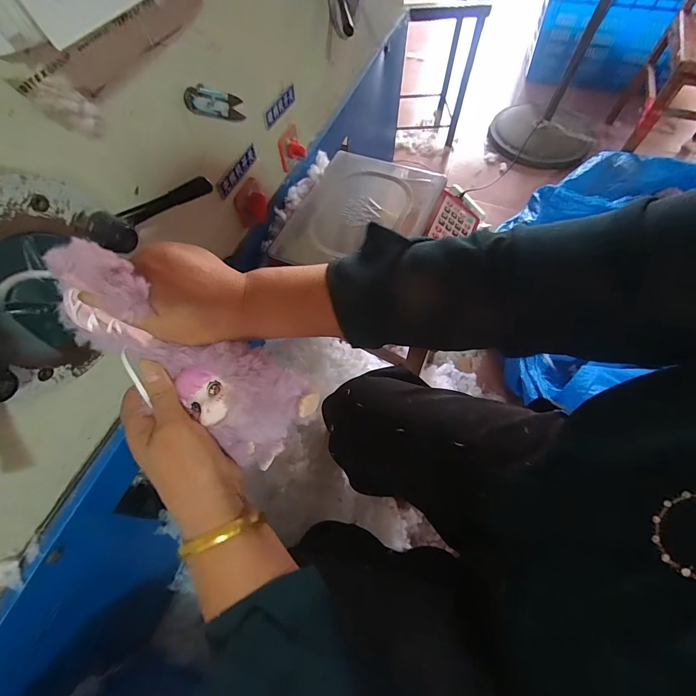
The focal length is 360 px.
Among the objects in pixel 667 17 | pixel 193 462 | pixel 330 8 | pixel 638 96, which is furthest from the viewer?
pixel 638 96

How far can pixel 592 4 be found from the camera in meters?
1.46

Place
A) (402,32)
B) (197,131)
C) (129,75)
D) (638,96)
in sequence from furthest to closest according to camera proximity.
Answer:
1. (638,96)
2. (402,32)
3. (197,131)
4. (129,75)

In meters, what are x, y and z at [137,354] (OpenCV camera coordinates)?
(-0.161, 0.005, 0.274)

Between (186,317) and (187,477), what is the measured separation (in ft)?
0.37

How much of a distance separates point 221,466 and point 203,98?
422 mm

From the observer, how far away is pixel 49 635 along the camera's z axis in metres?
0.49

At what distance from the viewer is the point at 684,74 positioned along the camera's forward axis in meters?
1.12

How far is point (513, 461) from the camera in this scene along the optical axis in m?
0.41

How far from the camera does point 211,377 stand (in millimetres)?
274

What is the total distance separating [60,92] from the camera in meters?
0.28

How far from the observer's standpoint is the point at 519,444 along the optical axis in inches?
16.43

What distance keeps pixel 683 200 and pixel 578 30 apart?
2.02 m

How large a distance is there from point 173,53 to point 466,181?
1369mm

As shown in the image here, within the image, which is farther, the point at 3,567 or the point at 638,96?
the point at 638,96

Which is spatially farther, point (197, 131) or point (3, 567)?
point (197, 131)

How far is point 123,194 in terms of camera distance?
373 millimetres

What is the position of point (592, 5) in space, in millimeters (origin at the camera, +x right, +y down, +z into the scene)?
(998, -1398, 1462)

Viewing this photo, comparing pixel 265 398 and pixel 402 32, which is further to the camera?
pixel 402 32

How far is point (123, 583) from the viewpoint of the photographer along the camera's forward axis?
59.4 cm

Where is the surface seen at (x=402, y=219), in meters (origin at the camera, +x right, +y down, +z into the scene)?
(0.099, -0.231, 0.647)

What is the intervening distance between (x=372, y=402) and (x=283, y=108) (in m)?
0.50

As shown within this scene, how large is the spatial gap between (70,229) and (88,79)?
12.6cm
